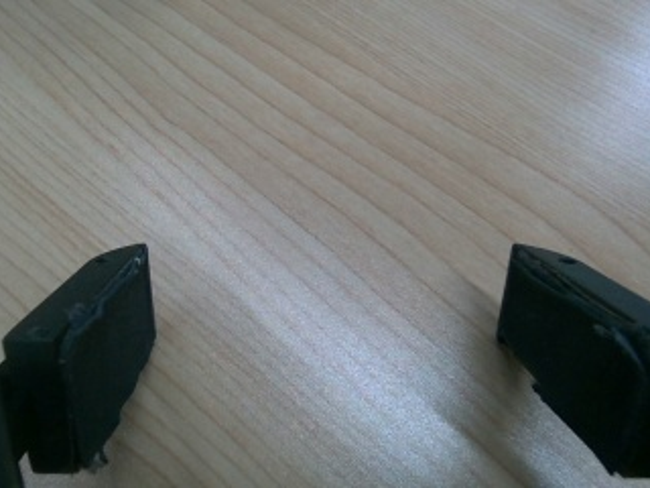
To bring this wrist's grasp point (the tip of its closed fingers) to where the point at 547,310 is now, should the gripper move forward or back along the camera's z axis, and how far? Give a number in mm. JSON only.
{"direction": "back", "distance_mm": 37}

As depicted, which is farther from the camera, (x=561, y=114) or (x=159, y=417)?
(x=561, y=114)

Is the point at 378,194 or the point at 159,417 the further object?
the point at 378,194

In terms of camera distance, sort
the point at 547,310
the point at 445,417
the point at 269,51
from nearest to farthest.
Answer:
the point at 547,310, the point at 445,417, the point at 269,51

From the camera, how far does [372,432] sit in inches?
3.70

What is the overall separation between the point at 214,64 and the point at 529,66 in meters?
0.104

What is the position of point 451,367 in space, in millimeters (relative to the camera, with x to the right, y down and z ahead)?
(28, 28, 102)

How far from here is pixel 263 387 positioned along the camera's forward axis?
0.096 metres

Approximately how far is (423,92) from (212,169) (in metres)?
0.071

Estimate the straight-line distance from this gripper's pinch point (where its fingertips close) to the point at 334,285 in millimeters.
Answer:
6

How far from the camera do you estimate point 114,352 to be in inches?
2.60

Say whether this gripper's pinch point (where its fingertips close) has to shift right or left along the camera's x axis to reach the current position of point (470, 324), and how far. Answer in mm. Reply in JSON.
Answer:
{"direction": "right", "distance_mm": 35}

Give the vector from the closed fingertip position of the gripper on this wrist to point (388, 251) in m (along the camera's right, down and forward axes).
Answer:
(0.017, -0.005, 0.002)

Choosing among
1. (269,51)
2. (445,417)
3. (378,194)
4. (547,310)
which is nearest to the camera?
(547,310)

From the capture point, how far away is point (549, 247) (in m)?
0.119

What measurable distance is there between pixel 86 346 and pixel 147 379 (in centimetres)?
4.1

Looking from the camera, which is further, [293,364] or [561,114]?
[561,114]

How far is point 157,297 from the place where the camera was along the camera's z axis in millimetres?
104

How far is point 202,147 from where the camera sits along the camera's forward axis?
0.127m

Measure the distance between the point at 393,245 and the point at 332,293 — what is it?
2.1 cm

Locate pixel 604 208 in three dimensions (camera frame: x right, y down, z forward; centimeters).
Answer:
(7.5, -1.0, 12.5)

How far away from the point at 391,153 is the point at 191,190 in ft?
0.190

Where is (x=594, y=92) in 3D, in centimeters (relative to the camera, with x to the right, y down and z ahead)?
(8.5, -4.8, 14.7)

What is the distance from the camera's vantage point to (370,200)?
0.122m

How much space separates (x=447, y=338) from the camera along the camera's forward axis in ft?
0.344

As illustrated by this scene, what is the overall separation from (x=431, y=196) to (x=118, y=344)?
8.8cm

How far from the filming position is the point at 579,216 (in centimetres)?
12.4
